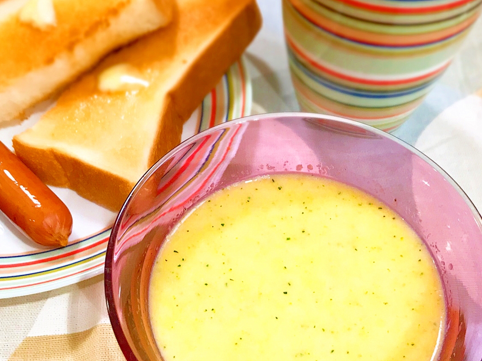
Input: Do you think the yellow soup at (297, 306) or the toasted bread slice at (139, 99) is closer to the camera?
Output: the yellow soup
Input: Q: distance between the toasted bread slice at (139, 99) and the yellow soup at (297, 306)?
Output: about 11 centimetres
